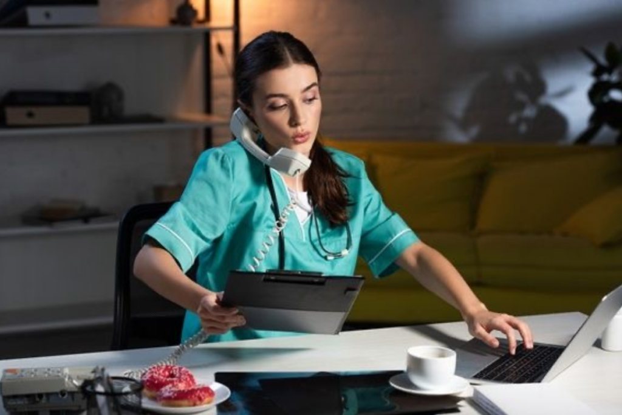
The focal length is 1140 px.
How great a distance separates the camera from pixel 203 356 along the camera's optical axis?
2.07 m

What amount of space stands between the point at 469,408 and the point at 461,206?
2.80m

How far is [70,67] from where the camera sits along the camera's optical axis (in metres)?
4.70

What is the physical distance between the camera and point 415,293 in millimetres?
4152

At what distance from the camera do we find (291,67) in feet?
7.13

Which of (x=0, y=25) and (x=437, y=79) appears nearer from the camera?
(x=0, y=25)

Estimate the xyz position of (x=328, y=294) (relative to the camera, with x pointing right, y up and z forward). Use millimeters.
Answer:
(30, -146, 1897)

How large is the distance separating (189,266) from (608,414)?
0.82 m

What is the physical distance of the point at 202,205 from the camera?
7.27 ft

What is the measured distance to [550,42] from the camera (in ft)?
17.8

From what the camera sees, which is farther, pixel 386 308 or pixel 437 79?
pixel 437 79

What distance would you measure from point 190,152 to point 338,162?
8.74ft

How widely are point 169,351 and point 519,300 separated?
2.29 m

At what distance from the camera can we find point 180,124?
462cm

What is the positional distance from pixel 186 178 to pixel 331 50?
0.86 meters

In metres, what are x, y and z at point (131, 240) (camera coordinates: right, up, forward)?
(-0.38, -0.07, 2.39)

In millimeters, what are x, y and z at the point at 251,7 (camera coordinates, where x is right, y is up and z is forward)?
(-258, 860, 4910)

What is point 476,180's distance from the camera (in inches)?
184

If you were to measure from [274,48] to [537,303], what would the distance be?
7.34 feet

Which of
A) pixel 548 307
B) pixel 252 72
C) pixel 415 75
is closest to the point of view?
pixel 252 72

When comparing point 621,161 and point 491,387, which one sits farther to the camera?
point 621,161

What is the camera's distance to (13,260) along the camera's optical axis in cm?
480

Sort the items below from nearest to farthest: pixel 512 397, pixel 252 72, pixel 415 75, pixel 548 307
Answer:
pixel 512 397 → pixel 252 72 → pixel 548 307 → pixel 415 75
